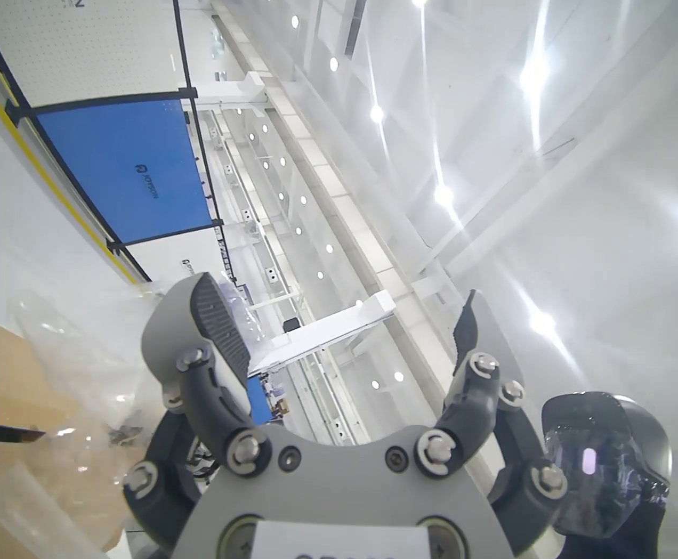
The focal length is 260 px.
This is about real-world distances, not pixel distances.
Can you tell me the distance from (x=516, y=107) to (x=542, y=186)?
1582 mm

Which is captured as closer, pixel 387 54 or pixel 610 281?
pixel 610 281

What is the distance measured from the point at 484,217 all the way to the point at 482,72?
2928 mm

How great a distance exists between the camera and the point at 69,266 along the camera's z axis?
170.2 cm

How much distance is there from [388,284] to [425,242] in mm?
1648

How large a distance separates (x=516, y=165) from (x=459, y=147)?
4.493ft

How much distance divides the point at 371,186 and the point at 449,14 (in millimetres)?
4432

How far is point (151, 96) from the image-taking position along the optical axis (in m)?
1.673

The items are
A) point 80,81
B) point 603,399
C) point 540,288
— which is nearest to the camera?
point 603,399

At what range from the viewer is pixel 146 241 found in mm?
2648

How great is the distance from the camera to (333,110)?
28.332 ft

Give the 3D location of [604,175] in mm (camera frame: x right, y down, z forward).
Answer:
(4385, -1736, 3768)

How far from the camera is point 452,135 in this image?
571.6 centimetres

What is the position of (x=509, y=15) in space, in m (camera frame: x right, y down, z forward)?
(3.059, -4.770, 3.992)

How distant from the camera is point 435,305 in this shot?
7.435 m

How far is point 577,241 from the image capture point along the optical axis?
14.197ft

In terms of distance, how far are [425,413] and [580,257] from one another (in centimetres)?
595.6

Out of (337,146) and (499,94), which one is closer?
(499,94)

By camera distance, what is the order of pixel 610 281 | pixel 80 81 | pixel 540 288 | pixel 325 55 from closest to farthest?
pixel 80 81, pixel 610 281, pixel 540 288, pixel 325 55

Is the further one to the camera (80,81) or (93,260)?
(93,260)

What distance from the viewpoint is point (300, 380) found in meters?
9.584

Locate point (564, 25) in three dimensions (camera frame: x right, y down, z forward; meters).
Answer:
(3.692, -4.202, 3.470)

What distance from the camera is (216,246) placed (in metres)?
3.184
